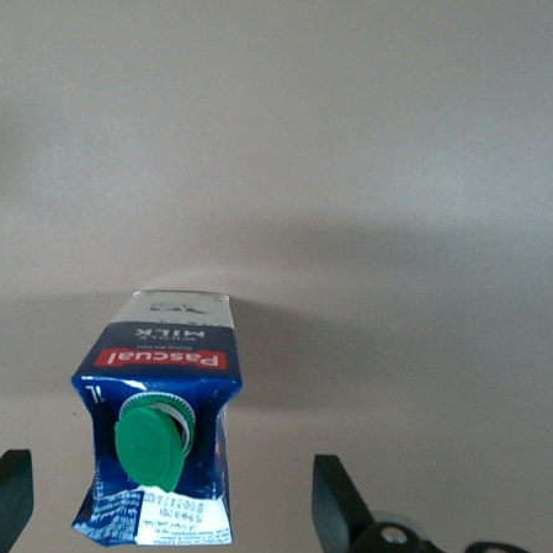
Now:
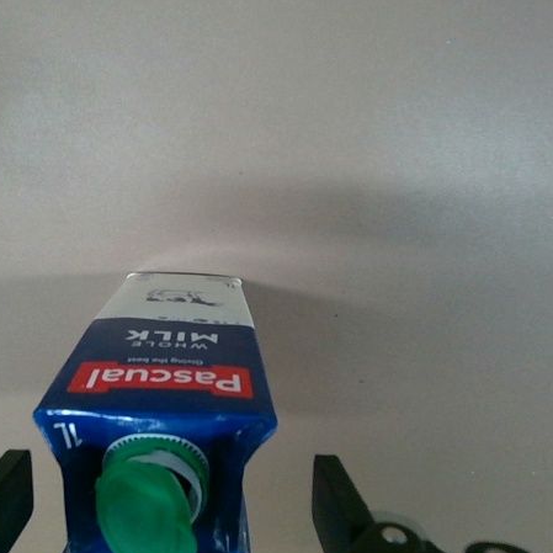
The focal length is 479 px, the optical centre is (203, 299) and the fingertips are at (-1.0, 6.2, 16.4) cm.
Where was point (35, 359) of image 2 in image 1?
[54, 364]
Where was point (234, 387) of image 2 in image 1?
[213, 363]
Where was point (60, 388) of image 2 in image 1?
[89, 363]
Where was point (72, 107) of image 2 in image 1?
[89, 157]
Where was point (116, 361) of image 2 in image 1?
[128, 347]
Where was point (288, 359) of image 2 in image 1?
[270, 362]
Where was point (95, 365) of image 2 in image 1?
[113, 350]
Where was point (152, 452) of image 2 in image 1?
[154, 403]
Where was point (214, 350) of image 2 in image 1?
[201, 341]
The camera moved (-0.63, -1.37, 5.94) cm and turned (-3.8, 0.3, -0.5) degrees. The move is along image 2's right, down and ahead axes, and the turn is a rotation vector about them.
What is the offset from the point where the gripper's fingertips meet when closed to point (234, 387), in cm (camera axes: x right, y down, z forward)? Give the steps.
In image 1: (213, 363)
Lens distortion: small
Without the rotation = (213, 363) rotated by (3.8, -0.3, 0.5) degrees = (210, 331)
Shift in y = 331 − 387 = -56 px
Pixels from centre = 331 − 299 = 32 px
Depth = (focal length × move down − pixels from centre × move ahead) / shift = (479 × (-1.37) − 32 × 5.94) / (-56) = (-656.23 − 190.08) / (-56) = -846.31 / (-56) = 15.1 cm
Right of the camera = (x − centre x) × depth / focal length = (234 − 203) × 15.1 / 479 = 1.0 cm
Down from the camera = (y − centre y) × depth / focal length = (387 − 299) × 15.1 / 479 = 2.8 cm
From the fingertips = (right, down, depth) − fingertips = (1.0, 2.8, 15.1) − (-1.0, 6.2, 16.4) = (2.0, -3.4, -1.3) cm
Would closing now pinch that exact spot? no
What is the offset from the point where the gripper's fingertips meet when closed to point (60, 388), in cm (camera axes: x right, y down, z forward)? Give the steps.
In image 1: (89, 363)
Lens distortion: small
Without the rotation = (89, 363) rotated by (3.8, -0.3, 0.5) degrees = (87, 330)
Shift in y = 330 − 388 = -58 px
Pixels from centre = 330 − 299 = 31 px
Depth = (focal length × move down − pixels from centre × move ahead) / shift = (479 × (-1.37) − 31 × 5.94) / (-58) = (-656.23 − 184.14) / (-58) = -840.37 / (-58) = 14.5 cm
Right of the camera = (x − centre x) × depth / focal length = (60 − 203) × 14.5 / 479 = -4.3 cm
Down from the camera = (y − centre y) × depth / focal length = (388 − 299) × 14.5 / 479 = 2.7 cm
From the fingertips = (right, down, depth) − fingertips = (-4.3, 2.7, 14.5) − (-1.0, 6.2, 16.4) = (-3.3, -3.5, -1.9) cm
Would closing now pinch that exact spot? no
